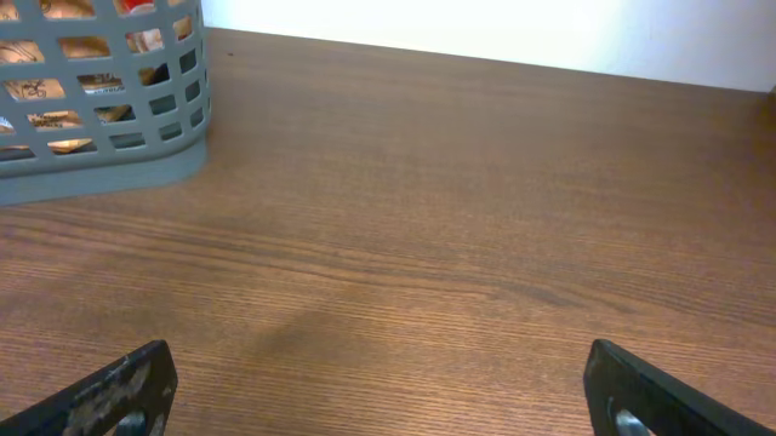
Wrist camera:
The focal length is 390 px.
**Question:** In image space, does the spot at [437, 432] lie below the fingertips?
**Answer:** Yes.

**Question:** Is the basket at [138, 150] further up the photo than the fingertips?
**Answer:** Yes.

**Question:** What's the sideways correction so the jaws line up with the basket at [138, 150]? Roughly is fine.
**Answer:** It comes to 185 millimeters to the left.

